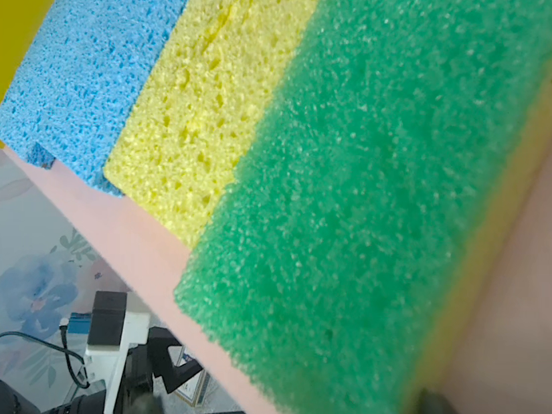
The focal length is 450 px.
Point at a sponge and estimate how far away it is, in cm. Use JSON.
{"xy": [375, 194], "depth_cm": 10.2}
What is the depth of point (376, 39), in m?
0.12
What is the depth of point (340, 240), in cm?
10.3
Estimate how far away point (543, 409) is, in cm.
8.9
